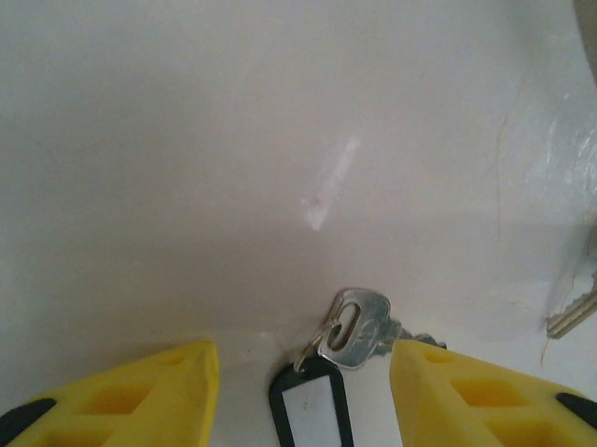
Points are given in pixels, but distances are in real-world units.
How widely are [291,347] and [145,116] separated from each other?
0.070 metres

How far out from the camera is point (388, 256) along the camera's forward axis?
4.25 inches

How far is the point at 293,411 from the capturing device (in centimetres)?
10.8

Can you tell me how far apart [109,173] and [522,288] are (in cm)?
14.1

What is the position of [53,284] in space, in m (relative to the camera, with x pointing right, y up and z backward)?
(-0.052, -0.013, -0.076)

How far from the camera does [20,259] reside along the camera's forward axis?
0.073 metres

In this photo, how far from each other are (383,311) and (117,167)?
8.2cm

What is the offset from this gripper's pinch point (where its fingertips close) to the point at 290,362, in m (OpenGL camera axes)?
(-0.004, -0.005, -0.011)

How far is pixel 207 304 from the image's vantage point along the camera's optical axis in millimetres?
90

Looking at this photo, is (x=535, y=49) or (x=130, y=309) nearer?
(x=130, y=309)

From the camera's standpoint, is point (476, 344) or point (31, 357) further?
point (476, 344)

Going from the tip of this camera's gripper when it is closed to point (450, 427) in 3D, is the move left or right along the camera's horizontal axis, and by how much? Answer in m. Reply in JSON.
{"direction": "right", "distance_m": 0.023}

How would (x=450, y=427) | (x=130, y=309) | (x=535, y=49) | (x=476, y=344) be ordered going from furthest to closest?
(x=476, y=344), (x=535, y=49), (x=130, y=309), (x=450, y=427)

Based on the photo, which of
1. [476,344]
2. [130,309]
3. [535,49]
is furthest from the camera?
[476,344]

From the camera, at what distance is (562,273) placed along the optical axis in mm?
143

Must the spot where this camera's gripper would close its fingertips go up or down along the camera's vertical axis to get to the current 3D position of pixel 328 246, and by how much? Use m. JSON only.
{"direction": "up", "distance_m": 0.029}

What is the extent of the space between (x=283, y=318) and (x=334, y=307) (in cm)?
1.5

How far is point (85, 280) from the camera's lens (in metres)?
0.079

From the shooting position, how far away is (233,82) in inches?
3.15

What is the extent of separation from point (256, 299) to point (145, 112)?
5.1cm

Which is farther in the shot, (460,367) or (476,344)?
(476,344)

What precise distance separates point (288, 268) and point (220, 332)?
0.078ft

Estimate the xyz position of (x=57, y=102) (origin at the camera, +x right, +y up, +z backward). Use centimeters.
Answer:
(-4.6, 2.3, -6.9)

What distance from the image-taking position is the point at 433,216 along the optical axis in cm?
11.1

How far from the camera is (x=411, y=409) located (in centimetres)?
7.9

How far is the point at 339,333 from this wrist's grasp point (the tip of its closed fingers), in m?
0.017

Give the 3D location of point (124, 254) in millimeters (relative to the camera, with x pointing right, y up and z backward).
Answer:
(-38, -7, -80)
